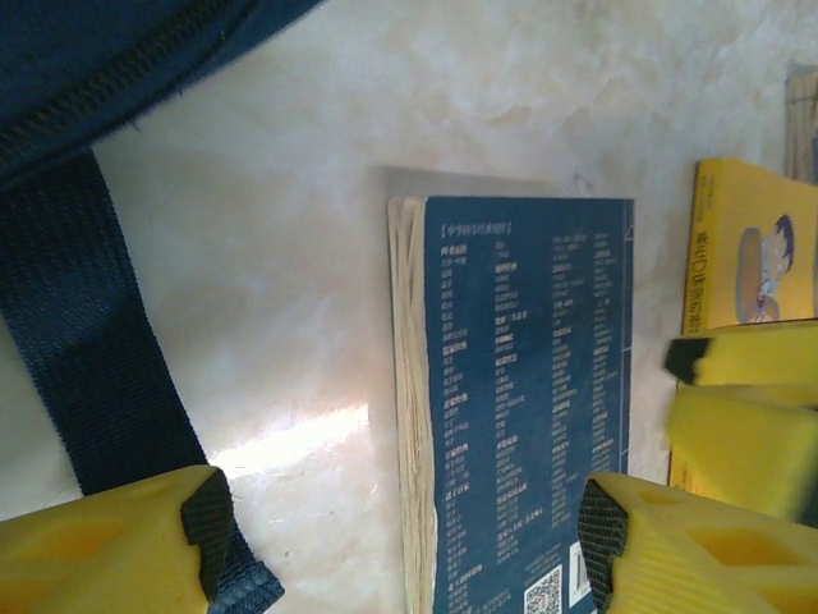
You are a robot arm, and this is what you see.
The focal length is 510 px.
can u tell if the blue book is left or right of gripper
Options: right | left
Answer:
right
How much does the wrist need to advance for the fingertips to be even with the blue book?
Options: 4.0 centimeters | 8.7 centimeters
Answer:
8.7 centimeters
I'd like to know the vertical offset, gripper frame, from my fingers' line to the blue book. Report lengths in centimetres.
Answer:
0.5 centimeters up
